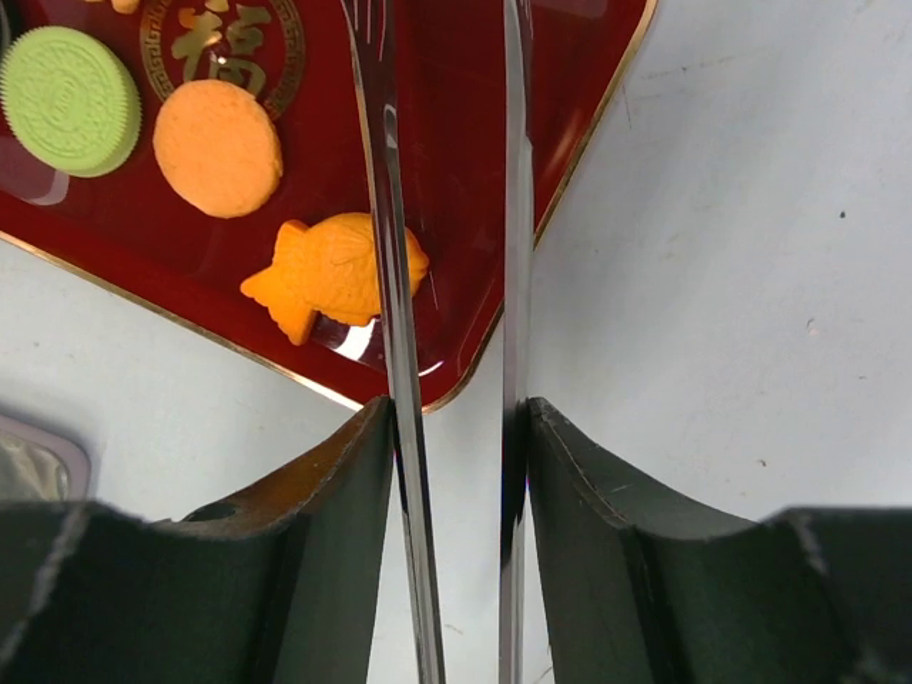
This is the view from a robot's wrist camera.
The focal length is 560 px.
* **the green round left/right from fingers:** 124 mm left
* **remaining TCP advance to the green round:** 92 mm
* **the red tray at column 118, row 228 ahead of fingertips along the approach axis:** 73 mm
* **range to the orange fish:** 178 mm
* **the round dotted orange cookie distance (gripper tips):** 117 mm
